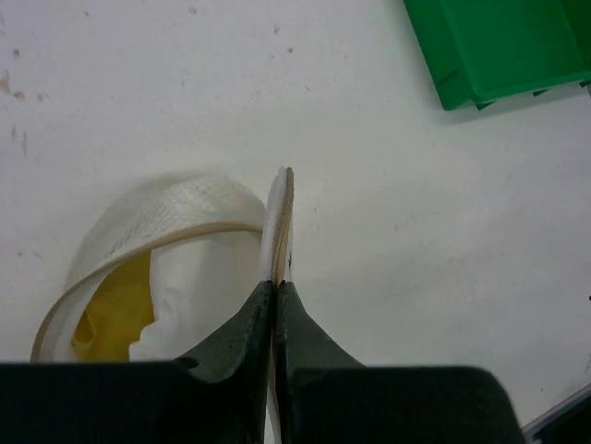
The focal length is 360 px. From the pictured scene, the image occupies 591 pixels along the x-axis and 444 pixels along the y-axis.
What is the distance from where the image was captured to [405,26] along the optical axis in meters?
0.471

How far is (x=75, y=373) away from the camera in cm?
3.3

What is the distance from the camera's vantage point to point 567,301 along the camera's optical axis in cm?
49.3

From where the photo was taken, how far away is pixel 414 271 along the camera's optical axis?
40.8 cm

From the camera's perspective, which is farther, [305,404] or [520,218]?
[520,218]

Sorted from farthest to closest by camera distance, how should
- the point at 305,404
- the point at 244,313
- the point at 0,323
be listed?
1. the point at 0,323
2. the point at 244,313
3. the point at 305,404

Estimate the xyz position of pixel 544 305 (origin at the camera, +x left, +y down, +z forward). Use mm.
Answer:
(-323, 107, 474)

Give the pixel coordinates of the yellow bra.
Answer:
(106, 319)

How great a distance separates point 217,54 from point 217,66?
1.4 centimetres

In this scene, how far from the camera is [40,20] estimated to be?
0.314 metres

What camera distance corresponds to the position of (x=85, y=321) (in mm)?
282

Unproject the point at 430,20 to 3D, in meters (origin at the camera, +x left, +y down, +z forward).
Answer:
(-0.160, -0.252, 0.441)

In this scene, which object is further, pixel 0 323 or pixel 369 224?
pixel 369 224

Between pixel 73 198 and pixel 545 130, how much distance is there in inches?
24.41

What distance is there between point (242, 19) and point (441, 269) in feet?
1.177

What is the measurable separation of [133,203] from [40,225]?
72 millimetres

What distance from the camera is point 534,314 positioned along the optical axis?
0.465m

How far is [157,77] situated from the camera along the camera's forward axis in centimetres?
34.2
